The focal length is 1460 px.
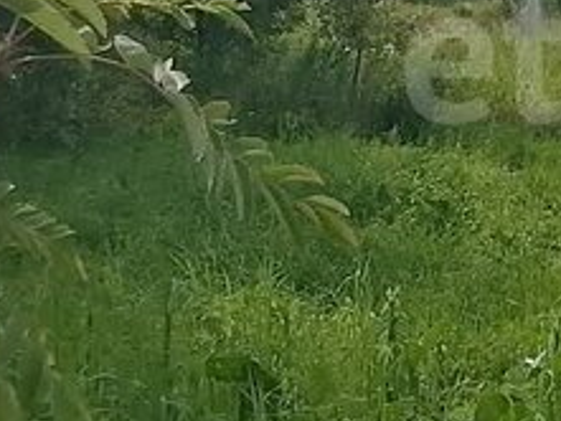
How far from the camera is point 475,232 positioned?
23.1 ft

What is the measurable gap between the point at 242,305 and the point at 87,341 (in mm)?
803

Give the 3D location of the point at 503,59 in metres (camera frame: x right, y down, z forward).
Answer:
(2.41, -1.64, 15.79)

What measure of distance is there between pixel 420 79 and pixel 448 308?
25.9ft

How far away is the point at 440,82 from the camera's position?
13165mm

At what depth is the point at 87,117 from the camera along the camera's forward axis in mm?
10021

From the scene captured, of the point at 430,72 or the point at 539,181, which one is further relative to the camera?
the point at 430,72

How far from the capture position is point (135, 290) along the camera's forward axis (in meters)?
5.09

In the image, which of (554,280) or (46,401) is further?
(554,280)

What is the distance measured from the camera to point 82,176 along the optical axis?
26.8 ft

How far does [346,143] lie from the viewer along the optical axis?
383 inches

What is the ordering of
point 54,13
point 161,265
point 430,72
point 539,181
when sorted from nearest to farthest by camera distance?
point 54,13, point 161,265, point 539,181, point 430,72

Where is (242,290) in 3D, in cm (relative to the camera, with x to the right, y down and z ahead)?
(-11, 27, 511)

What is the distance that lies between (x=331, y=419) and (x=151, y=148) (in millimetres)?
5592

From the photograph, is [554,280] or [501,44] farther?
[501,44]

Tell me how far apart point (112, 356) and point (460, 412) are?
0.93m

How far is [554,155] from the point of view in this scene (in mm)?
10406

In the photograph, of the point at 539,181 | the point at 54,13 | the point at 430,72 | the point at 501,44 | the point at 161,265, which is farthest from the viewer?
the point at 501,44

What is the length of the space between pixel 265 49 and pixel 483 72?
3.26 m

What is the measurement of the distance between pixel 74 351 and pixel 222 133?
2.68 meters

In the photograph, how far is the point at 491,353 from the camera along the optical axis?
4468mm

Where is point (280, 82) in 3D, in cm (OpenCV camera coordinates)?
(3, -102, 1185)

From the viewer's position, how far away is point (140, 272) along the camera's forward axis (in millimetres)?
5554
